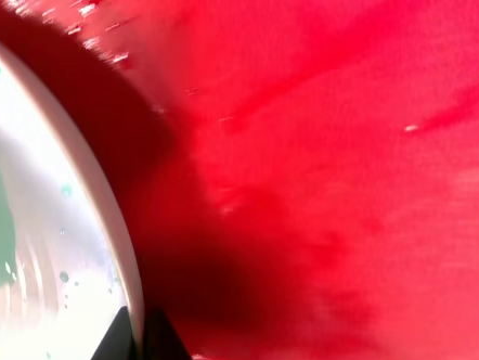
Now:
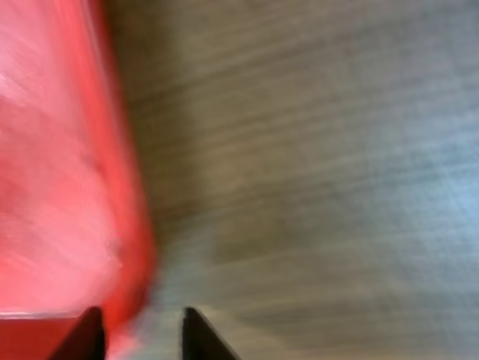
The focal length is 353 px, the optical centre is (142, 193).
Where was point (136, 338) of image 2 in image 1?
out of view
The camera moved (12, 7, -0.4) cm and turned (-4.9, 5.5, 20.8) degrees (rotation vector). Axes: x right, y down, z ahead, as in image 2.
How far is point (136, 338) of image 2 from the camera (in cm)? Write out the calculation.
Match in image 1: out of view, so can't triangulate
Depth: about 12.9 cm
